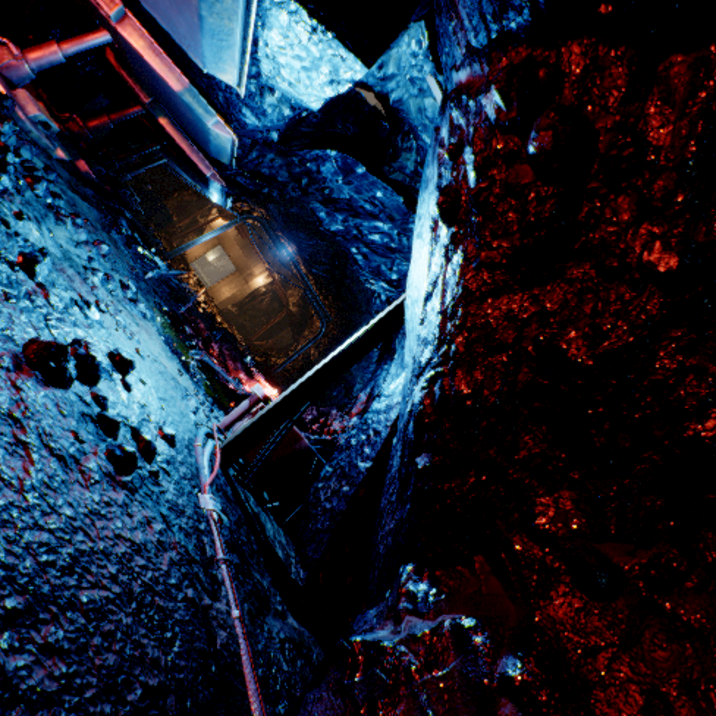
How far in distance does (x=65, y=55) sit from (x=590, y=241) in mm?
7228

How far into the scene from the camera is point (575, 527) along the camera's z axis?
2123 mm

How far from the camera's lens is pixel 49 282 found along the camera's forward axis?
305cm

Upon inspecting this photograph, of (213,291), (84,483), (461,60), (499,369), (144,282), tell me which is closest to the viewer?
(84,483)

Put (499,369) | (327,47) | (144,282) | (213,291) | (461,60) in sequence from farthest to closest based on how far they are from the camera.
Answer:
1. (213,291)
2. (144,282)
3. (327,47)
4. (461,60)
5. (499,369)

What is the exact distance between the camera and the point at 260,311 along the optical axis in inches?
1088

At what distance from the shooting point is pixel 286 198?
12.5 metres

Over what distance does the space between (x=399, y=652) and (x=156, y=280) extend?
838 centimetres

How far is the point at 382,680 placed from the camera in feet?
6.91

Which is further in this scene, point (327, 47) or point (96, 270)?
point (96, 270)

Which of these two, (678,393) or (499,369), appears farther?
(499,369)

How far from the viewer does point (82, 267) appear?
4.31 m

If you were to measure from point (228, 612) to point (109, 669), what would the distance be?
116 cm

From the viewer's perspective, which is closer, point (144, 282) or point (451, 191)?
point (451, 191)

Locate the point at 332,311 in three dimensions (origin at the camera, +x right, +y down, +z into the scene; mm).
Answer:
(-1031, -1741, 17380)

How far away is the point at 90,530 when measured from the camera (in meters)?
1.80

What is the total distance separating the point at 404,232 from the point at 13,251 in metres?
6.47

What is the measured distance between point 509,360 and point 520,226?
65 cm

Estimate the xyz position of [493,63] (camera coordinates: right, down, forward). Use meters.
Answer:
(0.70, -1.54, 2.51)

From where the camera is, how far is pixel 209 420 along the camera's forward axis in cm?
494

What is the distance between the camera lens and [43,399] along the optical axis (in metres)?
2.03

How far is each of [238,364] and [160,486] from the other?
31.9 ft

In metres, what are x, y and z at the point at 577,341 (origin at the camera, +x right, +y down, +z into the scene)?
(0.95, -0.08, 2.17)
